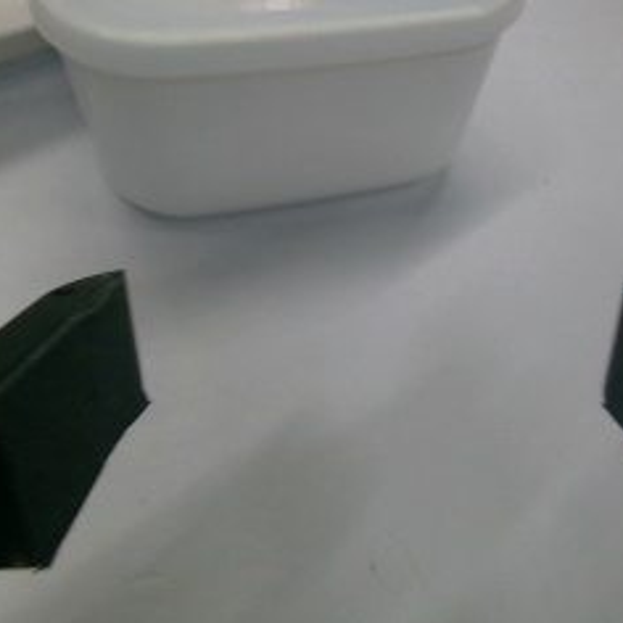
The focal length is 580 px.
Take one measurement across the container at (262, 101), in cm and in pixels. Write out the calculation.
True size ≈ 10.8 cm
Edge pixels: (80, 108), (471, 108)
Size in pixels = 471 − 80 = 391 px
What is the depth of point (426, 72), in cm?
15.0
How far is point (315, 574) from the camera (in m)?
0.124
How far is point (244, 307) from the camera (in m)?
0.160
